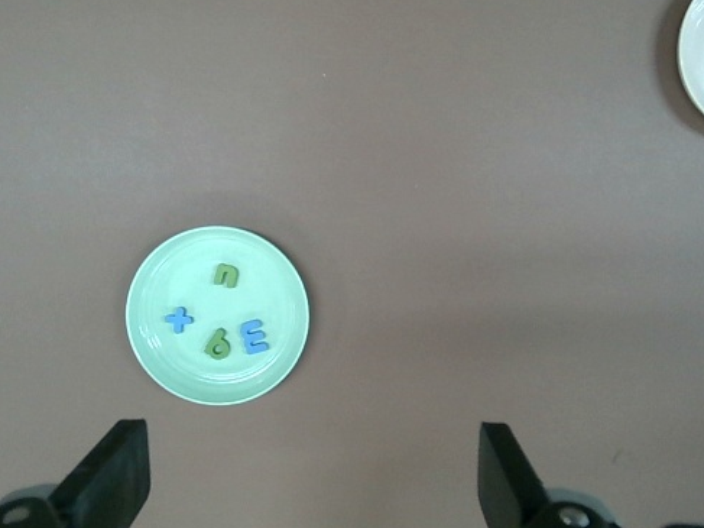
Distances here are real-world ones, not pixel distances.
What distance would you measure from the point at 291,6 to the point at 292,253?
0.274 metres

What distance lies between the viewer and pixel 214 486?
0.663 meters

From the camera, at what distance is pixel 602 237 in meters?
0.654

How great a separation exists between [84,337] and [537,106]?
1.895 feet

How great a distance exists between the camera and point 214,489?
66.3cm

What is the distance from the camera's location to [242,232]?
1.987 ft

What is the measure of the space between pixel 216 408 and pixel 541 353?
1.265 ft

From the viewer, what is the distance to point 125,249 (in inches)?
24.60

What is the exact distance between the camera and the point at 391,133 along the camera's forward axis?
0.626 m

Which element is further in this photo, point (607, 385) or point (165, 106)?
point (607, 385)

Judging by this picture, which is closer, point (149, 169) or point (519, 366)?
point (149, 169)

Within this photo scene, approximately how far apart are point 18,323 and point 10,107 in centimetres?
23.9

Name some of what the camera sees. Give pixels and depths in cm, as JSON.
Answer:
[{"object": "green plate", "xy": [165, 347], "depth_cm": 63.5}]

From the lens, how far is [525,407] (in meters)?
0.672

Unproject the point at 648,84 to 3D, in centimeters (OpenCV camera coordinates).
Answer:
(34.2, -20.7, 63.6)

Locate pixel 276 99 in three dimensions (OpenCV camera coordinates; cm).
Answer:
(-8.3, -18.3, 61.5)

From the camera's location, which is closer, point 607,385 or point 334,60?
point 334,60

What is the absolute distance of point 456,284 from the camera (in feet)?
2.134
